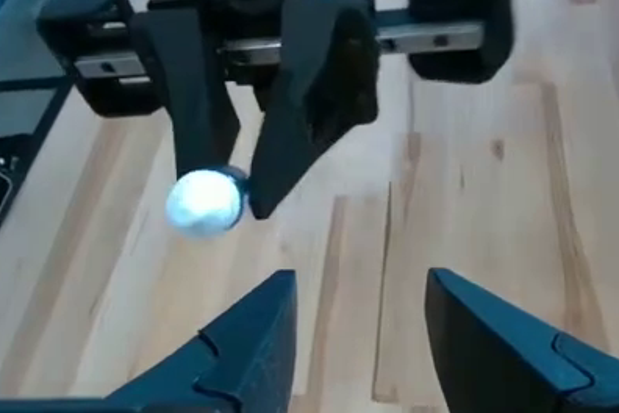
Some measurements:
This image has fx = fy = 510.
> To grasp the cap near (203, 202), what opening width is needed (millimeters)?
Approx. 19 millimeters
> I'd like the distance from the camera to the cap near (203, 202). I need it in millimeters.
Approx. 123 millimeters
